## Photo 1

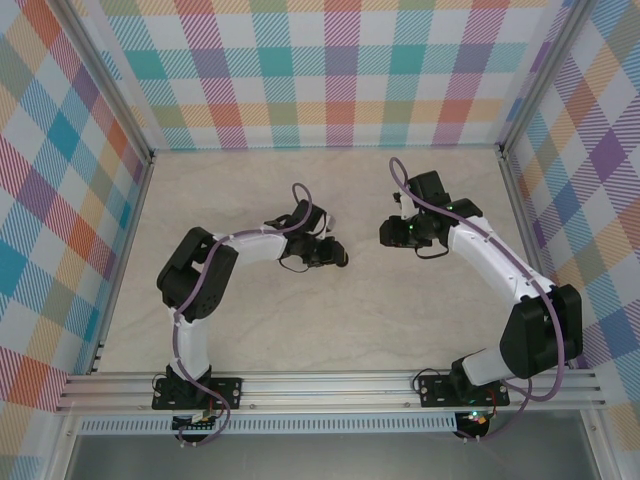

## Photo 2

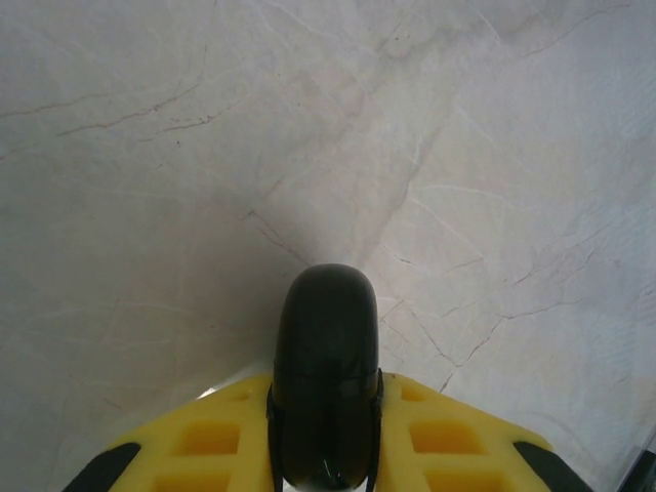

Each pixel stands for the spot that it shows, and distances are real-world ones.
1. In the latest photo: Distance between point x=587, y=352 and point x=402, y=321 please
189mm
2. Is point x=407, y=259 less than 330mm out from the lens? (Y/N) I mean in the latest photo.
Y
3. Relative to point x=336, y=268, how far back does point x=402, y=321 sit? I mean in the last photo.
52mm
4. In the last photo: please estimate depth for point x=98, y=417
84mm
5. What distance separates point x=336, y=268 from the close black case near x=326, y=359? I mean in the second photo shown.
23mm
